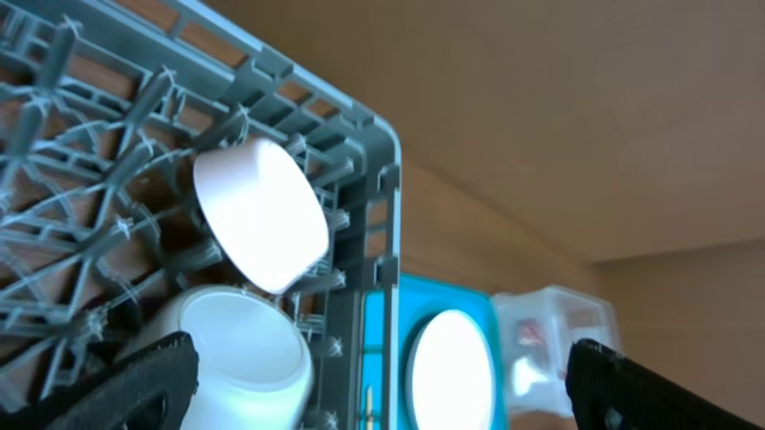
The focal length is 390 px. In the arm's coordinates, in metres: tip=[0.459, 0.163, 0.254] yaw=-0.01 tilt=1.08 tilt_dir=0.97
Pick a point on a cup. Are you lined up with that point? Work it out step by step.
Cup: at (261, 208)
Where the gripper would land if lowered straight down: (113, 357)
Offset right in the image ≈ 0.040 m
Offset up in the image ≈ 0.092 m
Image right, in the arm's axes = (cos(yaw), sin(yaw)) = (cos(-0.01), sin(-0.01)) = (1.000, -0.010)
Image up, in the arm's axes = (-sin(yaw), cos(yaw)) = (0.010, 1.000)
Move = offset right × image right + offset up × image up = 0.040 × (1.000, -0.010) + 0.092 × (0.010, 1.000) = (0.041, 0.092) m
Target = tip + move = (0.459, 0.163) + (0.041, 0.092) = (0.500, 0.255) m
Distance to move = √(0.041² + 0.092²) = 0.101 m
Lined up (within 0.02 m)? 0.101 ≥ 0.02, so no
